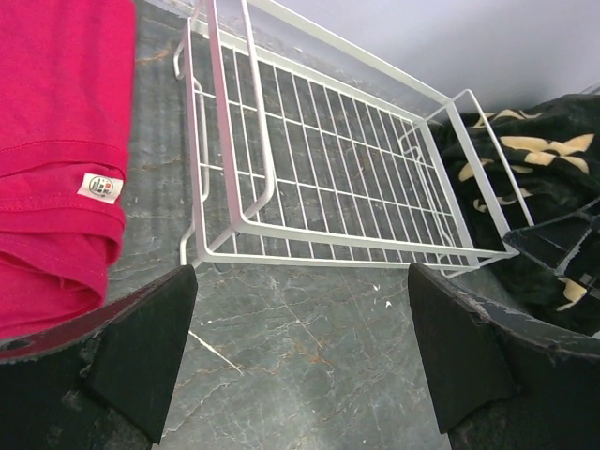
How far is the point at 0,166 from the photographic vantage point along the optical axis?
24.7 cm

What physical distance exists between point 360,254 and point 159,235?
0.784ft

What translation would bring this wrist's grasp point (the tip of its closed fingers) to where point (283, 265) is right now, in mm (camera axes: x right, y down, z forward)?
(-20, 23, 221)

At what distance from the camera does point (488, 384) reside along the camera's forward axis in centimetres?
8.3

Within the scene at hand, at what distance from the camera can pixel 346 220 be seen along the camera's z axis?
1.511 ft

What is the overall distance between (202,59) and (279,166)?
0.514 feet

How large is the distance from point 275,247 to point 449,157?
0.45 metres

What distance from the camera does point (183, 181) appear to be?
0.34 metres

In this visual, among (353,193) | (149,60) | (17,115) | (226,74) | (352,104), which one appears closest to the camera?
(17,115)

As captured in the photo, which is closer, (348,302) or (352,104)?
(348,302)

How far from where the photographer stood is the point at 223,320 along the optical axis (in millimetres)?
308

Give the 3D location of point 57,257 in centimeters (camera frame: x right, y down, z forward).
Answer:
(-15.9, 2.1, 23.2)

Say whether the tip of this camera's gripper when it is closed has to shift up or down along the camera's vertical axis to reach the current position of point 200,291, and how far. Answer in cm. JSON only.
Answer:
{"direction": "down", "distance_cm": 3.7}

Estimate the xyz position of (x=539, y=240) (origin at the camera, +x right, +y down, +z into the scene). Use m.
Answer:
(0.245, 0.017, 0.380)

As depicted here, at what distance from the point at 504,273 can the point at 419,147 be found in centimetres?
26.6

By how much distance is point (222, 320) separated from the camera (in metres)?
0.31

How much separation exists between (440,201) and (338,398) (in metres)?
0.41

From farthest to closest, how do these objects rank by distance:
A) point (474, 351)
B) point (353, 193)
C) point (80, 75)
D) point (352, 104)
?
point (352, 104) > point (353, 193) > point (80, 75) > point (474, 351)

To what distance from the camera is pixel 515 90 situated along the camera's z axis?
0.68 m

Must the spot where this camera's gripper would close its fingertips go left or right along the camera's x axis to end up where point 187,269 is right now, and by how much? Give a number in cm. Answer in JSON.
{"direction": "left", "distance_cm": 4.3}

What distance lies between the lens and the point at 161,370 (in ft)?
0.37

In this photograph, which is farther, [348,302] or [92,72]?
[348,302]

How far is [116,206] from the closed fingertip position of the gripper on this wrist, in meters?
0.19

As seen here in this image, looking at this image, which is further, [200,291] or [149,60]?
[149,60]

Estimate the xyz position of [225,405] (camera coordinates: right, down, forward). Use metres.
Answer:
(-0.062, 0.139, 0.278)

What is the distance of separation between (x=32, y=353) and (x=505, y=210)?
0.64m

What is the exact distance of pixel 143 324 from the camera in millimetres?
100
